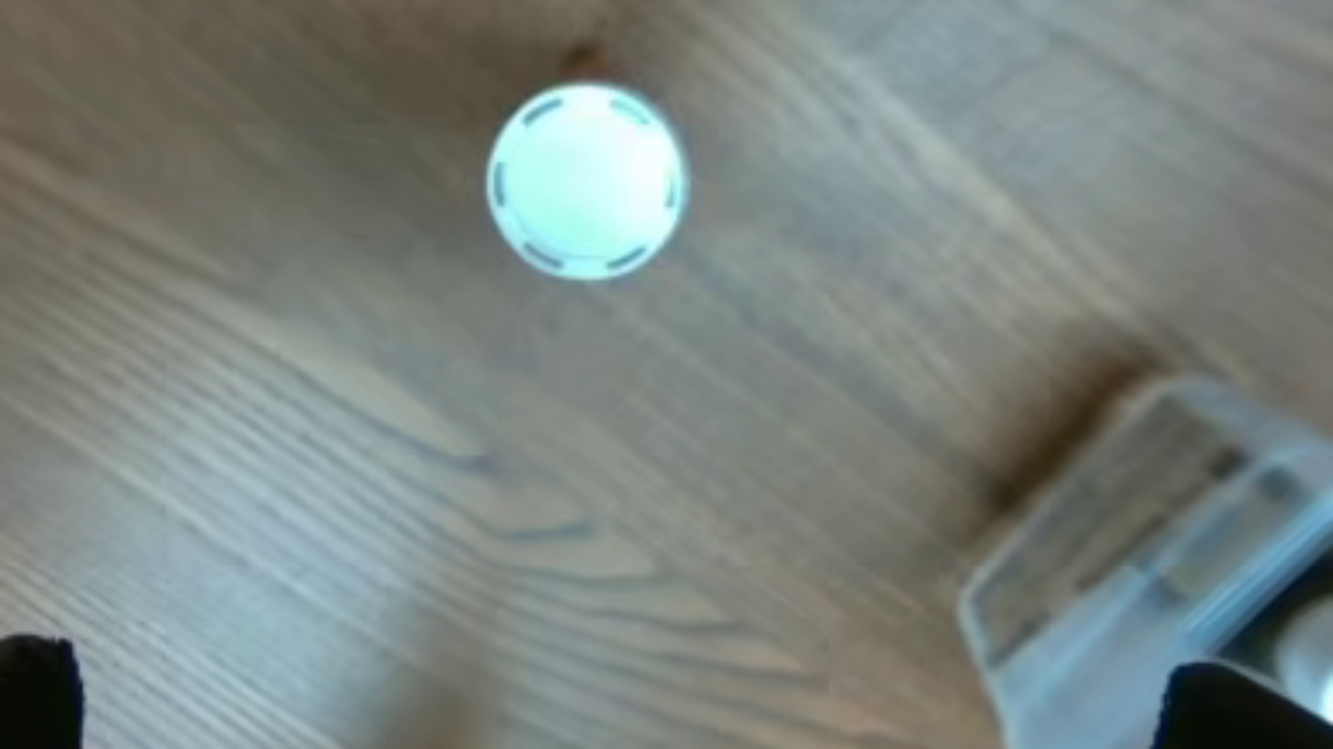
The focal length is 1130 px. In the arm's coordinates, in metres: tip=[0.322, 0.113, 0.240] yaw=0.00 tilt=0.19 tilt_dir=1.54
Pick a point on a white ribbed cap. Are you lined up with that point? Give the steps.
White ribbed cap: pixel (588, 160)
Going straight down, the gripper lands at: (604, 205)
Gap right in the image ≈ -0.003 m
Gap up in the image ≈ 0.032 m
Image right, in the arm's axes = (cos(yaw), sin(yaw)) = (cos(0.00), sin(0.00)) = (1.000, 0.000)
Image up, in the arm's axes = (-sin(yaw), cos(yaw)) = (0.000, 1.000)
Move = gap right * image right + gap up * image up = -0.003 * (1.000, 0.000) + 0.032 * (0.000, 1.000) = (-0.003, 0.032) m
New position = tip + move = (0.322, 0.113) + (-0.003, 0.032) = (0.319, 0.145) m
Length of the move = sqrt((-0.003)^2 + 0.032^2) = 0.032 m
Lined up (within 0.02 m)? 0.032 >= 0.02, so no
